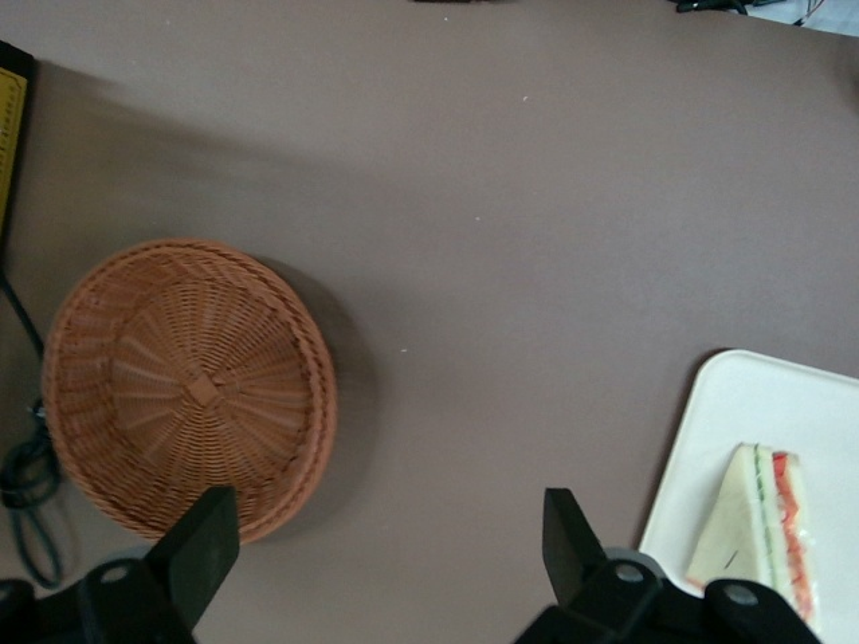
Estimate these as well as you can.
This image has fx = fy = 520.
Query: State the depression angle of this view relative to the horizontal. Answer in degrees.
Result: 81
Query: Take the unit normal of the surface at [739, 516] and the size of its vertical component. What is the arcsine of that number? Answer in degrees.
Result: 6
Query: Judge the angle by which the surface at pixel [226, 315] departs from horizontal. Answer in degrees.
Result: 3
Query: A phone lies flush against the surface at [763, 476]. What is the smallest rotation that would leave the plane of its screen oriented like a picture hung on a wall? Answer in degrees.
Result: 43
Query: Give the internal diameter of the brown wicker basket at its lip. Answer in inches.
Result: 10.6
